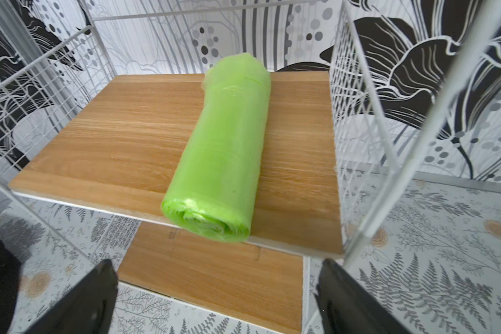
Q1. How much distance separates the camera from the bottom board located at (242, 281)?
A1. Maybe 13.8 inches.

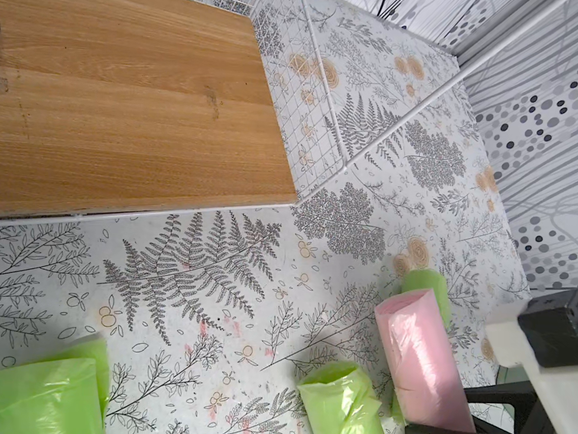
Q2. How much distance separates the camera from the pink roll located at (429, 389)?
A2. Maybe 10.4 inches.

